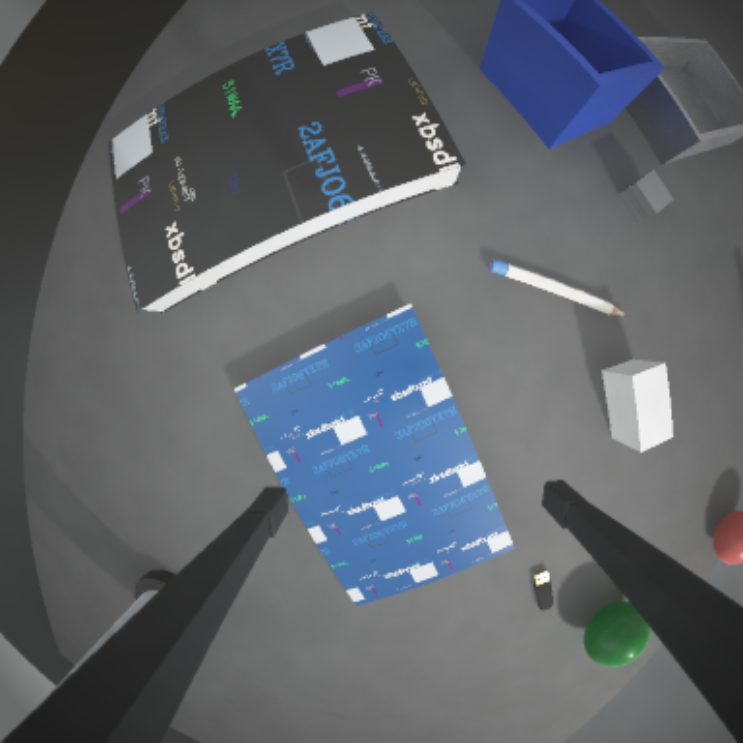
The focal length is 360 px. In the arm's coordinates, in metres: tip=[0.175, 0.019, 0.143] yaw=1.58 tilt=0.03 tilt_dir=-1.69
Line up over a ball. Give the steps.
Ball: at (616, 635)
Going straight down, the gripper lands at: (409, 424)
Gap right in the picture ≈ 0.180 m
Gap up in the picture ≈ -0.187 m
Picture right, in the arm's axes = (cos(yaw), sin(yaw)) = (cos(1.58), sin(1.58)) = (-0.009, 1.000)
Picture up, in the arm's axes = (-sin(yaw), cos(yaw)) = (-1.000, -0.009)
Move = gap right * picture right + gap up * picture up = 0.180 * (-0.009, 1.000) + (-0.187) * (-1.000, -0.009) = (0.185, 0.182) m
Goal = tip + move = (0.175, 0.019) + (0.185, 0.182) = (0.360, 0.201) m
Distance to move = sqrt(0.185^2 + 0.182^2) = 0.260 m
Lined up already (within 0.02 m)? 0.260 >= 0.02, so no
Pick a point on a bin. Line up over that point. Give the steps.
Bin: at (560, 72)
Going straight down, the gripper lands at: (409, 424)
Gap right in the picture ≈ 0.097 m
Gap up in the picture ≈ 0.227 m
Picture right, in the arm's axes = (cos(yaw), sin(yaw)) = (cos(1.58), sin(1.58)) = (-0.009, 1.000)
Picture up, in the arm's axes = (-sin(yaw), cos(yaw)) = (-1.000, -0.009)
Move = gap right * picture right + gap up * picture up = 0.097 * (-0.009, 1.000) + 0.227 * (-1.000, -0.009) = (-0.228, 0.095) m
Goal = tip + move = (0.175, 0.019) + (-0.228, 0.095) = (-0.053, 0.114) m
Distance to move = sqrt((-0.228)^2 + 0.095^2) = 0.247 m
Lined up already (within 0.02 m)? 0.247 >= 0.02, so no
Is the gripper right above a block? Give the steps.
Block: at (639, 403)
Going straight down, the gripper lands at: (409, 424)
Gap right in the picture ≈ 0.154 m
Gap up in the picture ≈ 0.016 m
Picture right, in the arm's axes = (cos(yaw), sin(yaw)) = (cos(1.58), sin(1.58)) = (-0.009, 1.000)
Picture up, in the arm's axes = (-sin(yaw), cos(yaw)) = (-1.000, -0.009)
Move = gap right * picture right + gap up * picture up = 0.154 * (-0.009, 1.000) + 0.016 * (-1.000, -0.009) = (-0.017, 0.154) m
Goal = tip + move = (0.175, 0.019) + (-0.017, 0.154) = (0.158, 0.173) m
Distance to move = sqrt((-0.017)^2 + 0.154^2) = 0.155 m
Lined up (within 0.02 m)? 0.155 >= 0.02, so no
